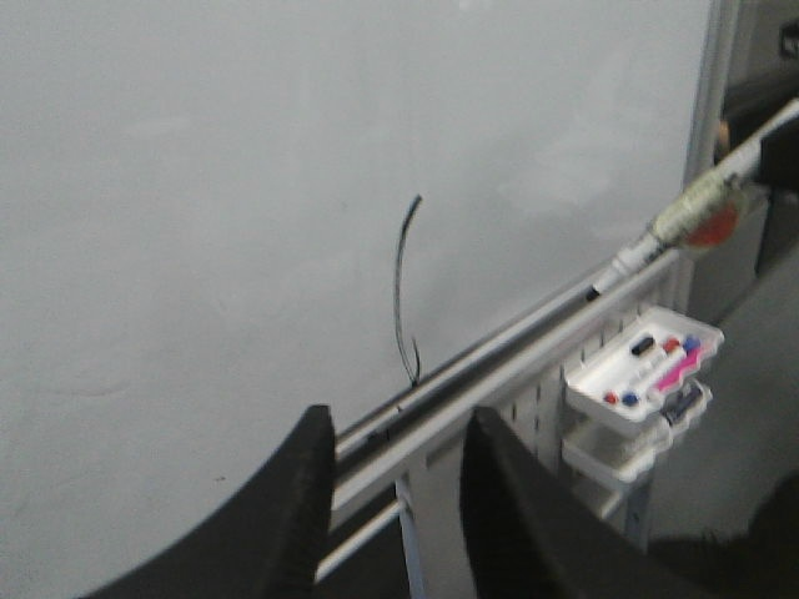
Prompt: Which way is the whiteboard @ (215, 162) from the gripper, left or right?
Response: That's left.

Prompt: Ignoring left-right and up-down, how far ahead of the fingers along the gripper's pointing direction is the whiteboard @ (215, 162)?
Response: 20.0 cm.

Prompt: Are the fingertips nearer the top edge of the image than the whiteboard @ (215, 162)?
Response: No.

